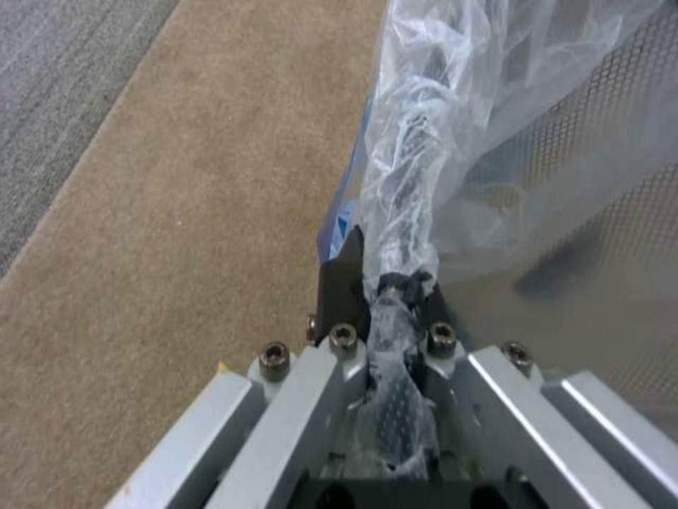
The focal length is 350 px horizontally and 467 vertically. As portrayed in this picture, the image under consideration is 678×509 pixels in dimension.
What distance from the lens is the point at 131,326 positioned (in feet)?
1.13

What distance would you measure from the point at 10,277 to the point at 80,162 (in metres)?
0.13

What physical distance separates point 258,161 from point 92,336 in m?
0.24

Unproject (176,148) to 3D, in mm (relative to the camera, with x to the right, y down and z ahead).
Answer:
(-217, -109, 451)

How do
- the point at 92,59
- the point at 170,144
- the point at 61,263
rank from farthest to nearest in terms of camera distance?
the point at 92,59 → the point at 170,144 → the point at 61,263

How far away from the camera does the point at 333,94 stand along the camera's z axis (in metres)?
0.53

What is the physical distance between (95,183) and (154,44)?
22.5 centimetres

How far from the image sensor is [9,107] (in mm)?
454

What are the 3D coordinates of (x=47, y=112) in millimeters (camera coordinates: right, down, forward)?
(-399, -148, 458)

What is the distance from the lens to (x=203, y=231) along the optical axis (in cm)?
40.2

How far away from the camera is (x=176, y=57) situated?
1.741ft

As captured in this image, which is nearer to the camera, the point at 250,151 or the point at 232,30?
the point at 250,151

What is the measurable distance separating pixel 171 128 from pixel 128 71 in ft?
0.41

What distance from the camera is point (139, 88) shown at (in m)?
0.49

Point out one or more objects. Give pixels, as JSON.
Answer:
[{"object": "crinkly clear bag", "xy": [453, 134]}]

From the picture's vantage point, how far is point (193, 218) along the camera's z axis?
0.41 metres

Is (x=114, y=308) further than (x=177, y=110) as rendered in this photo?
No

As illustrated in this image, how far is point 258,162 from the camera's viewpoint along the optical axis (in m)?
0.46
